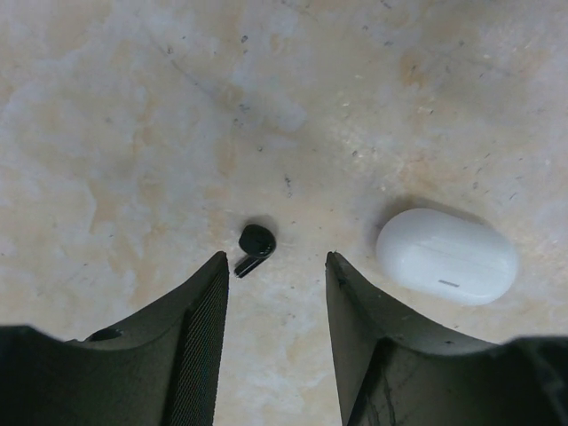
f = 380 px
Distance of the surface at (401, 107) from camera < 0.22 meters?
Yes

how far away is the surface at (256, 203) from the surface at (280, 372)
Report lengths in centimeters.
10.5 centimeters

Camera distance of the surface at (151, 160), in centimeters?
17.8 centimeters

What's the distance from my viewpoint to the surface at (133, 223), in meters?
0.189 meters

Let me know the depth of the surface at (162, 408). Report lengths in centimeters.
6.3 centimeters

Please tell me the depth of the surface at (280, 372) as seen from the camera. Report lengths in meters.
0.224 meters

